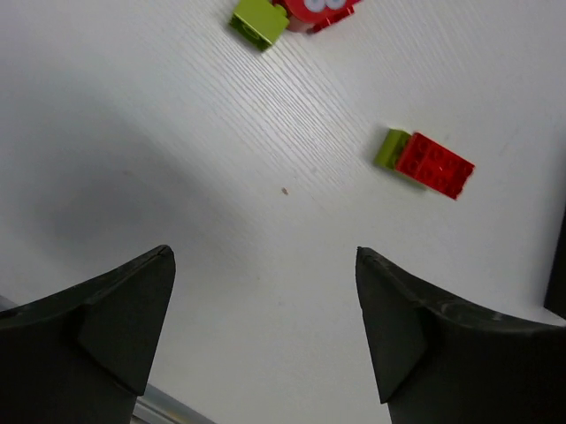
Prompt: What's the approach-axis offset to the green brick at (395, 141) from the fingertips? Measure in inches. Number only.
Response: 5.5

Prompt: Relative to the gripper, how far over to the left or right is the green brick at (395, 141)? Measure in inches. Number only. Use signs: + is right.
Response: +3.9

Prompt: From fingertips to the green lego at (260, 21), what's the distance? Measure in inches. Number only.
Response: 6.1

